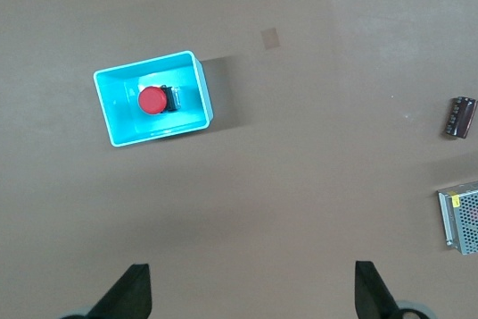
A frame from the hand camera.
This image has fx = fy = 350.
Relative to the dark cylinder located at (462, 117), is steering to the right a move away from or toward it?
=> toward
Which direction, right or left as seen by the camera, moves the dark cylinder located at (462, 117) horizontally farther from the red button located at (152, 100)?
=> right
